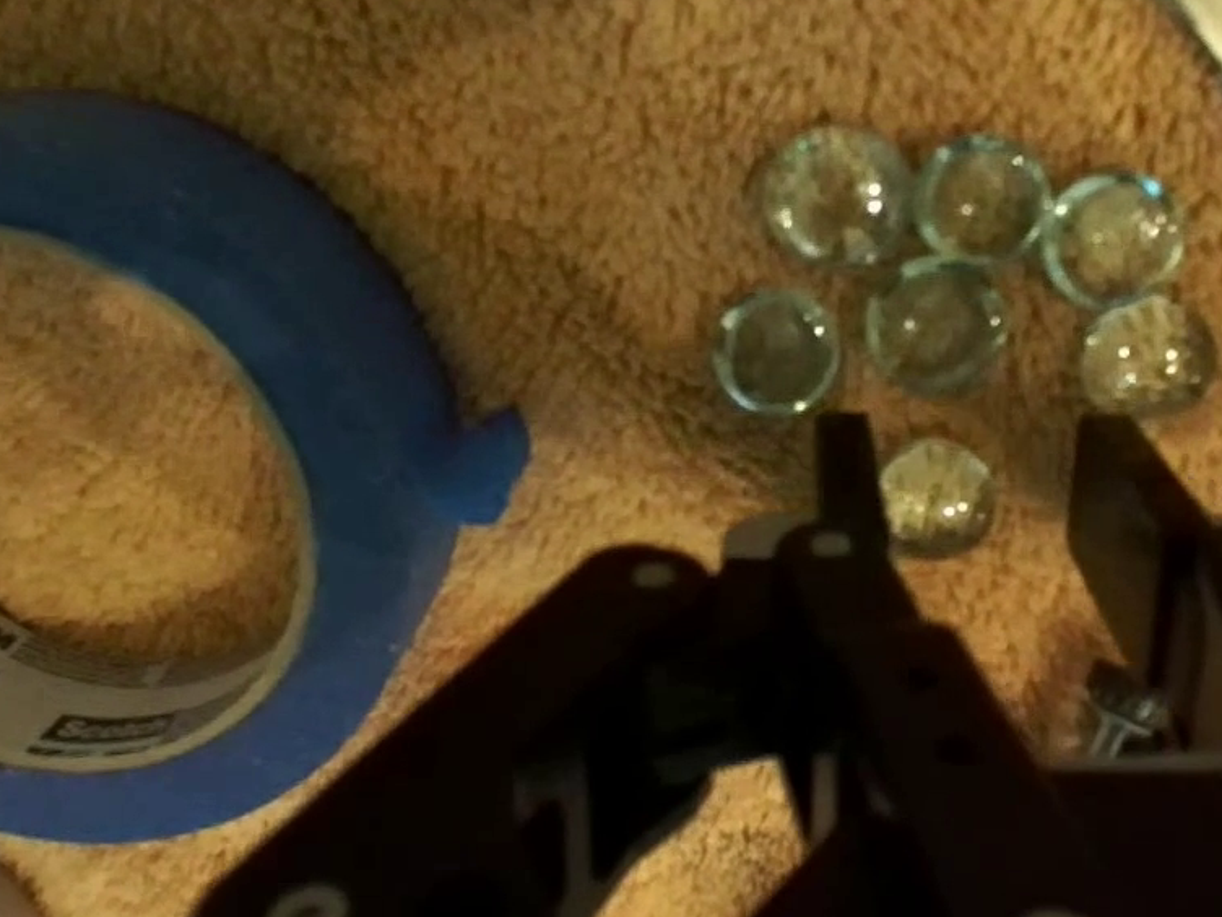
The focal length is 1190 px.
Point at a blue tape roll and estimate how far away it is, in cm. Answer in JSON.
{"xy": [49, 742], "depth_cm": 17.5}
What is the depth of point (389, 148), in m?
0.162
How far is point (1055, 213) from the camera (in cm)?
16.1
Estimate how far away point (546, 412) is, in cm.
17.2
